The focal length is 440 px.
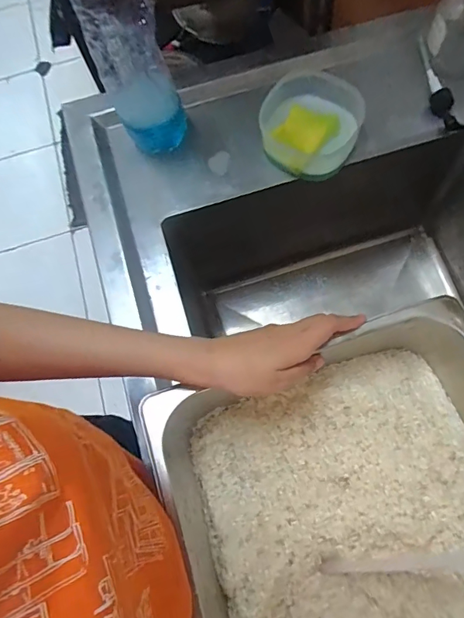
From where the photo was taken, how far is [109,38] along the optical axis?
1.641ft

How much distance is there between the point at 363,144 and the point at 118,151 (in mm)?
361

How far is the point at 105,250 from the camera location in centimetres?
59.8

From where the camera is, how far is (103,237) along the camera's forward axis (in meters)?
0.611

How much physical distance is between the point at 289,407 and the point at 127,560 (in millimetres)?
233

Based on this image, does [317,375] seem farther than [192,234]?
No

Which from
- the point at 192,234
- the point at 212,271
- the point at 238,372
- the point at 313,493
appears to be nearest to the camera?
the point at 238,372

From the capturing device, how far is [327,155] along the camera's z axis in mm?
597

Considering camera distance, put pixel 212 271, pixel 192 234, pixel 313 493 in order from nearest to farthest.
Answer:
pixel 313 493 < pixel 192 234 < pixel 212 271

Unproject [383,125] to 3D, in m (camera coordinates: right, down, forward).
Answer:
(0.229, -0.272, 0.642)

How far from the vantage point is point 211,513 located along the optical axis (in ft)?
1.479

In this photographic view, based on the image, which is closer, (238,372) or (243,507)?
(238,372)

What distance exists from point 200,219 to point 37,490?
0.493 m

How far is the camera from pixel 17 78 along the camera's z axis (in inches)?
70.09

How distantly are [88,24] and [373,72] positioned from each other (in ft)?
1.345

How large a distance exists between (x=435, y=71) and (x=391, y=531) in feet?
2.051

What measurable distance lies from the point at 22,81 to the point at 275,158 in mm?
1547

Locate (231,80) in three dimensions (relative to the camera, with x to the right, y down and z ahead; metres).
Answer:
(0.004, -0.335, 0.659)

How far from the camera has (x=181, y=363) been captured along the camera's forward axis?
0.383 metres

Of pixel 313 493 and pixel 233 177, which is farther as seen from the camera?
pixel 233 177

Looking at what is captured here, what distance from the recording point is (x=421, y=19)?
627mm

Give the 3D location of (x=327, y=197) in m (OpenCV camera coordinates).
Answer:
(0.157, -0.176, 0.691)

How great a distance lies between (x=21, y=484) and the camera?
21.7cm
